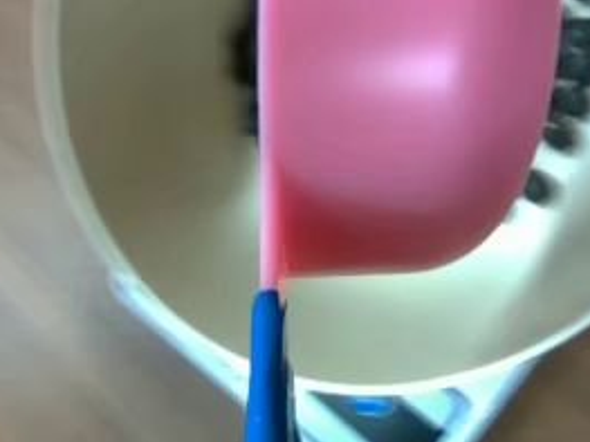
What distance is the surface at [10, 90] from the camera at?
(A) 0.167 m (B) 0.352 m
Answer:
(B) 0.352 m
whats closer to the camera the surface at [153, 328] or the surface at [465, 389]
(A) the surface at [465, 389] (B) the surface at [153, 328]
Answer:
(A) the surface at [465, 389]
Estimate the distance from the camera to the surface at [539, 384].
(A) 0.467 m (B) 0.883 m (C) 0.246 m (D) 1.673 m
Answer:
(C) 0.246 m
Estimate, in the real 3D scene, the distance from the surface at [10, 90] to the surface at [550, 308].
(A) 0.287 m (B) 0.556 m
Answer:
(A) 0.287 m
